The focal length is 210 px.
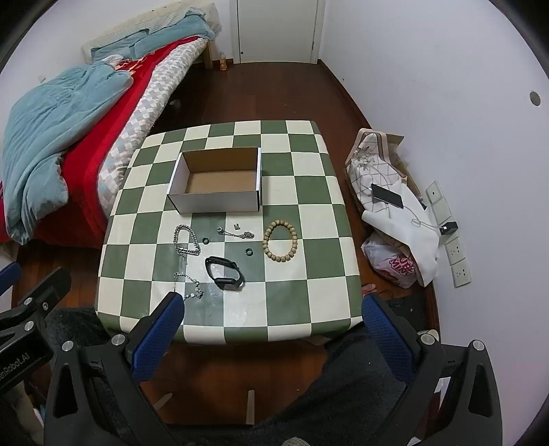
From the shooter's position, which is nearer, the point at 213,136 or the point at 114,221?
the point at 114,221

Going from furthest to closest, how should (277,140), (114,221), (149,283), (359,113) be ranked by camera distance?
(359,113), (277,140), (114,221), (149,283)

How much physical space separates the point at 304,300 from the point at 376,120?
1210mm

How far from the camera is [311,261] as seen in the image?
0.38m

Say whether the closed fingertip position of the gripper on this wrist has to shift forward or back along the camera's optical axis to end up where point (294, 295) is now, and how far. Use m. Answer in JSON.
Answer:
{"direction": "forward", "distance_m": 0.225}

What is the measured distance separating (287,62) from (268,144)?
2.04 meters

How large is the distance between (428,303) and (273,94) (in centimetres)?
167.0

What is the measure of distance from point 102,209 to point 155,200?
23.5cm

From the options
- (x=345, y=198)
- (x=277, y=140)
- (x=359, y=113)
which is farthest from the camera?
(x=359, y=113)

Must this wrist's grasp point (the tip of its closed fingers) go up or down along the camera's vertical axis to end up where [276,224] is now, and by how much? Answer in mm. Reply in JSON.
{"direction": "up", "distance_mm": 53}

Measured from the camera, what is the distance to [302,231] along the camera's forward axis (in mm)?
408

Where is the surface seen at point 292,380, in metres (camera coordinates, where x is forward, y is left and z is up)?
(0.632, -0.071, -0.534)

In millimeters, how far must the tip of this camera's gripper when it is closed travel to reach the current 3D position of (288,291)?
239

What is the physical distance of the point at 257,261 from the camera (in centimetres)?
37.9

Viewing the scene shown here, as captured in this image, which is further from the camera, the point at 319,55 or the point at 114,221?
the point at 319,55

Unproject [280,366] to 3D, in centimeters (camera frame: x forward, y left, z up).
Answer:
(65.6, -2.7, -48.1)

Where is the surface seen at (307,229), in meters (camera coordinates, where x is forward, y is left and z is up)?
(0.410, -0.068, 0.008)

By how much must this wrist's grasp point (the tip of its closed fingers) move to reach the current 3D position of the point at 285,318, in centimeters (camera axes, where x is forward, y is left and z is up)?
(20.8, -2.0, -10.7)

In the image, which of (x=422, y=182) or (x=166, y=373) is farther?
(x=422, y=182)

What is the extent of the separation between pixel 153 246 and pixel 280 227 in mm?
264

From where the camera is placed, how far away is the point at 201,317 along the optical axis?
0.33 meters

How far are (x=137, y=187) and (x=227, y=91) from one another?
1.40 metres

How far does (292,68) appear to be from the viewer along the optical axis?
1.67 m

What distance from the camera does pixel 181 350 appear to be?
0.66m

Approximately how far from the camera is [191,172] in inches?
18.12

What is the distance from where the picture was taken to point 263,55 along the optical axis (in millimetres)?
1657

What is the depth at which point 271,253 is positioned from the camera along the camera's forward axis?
1.251 feet
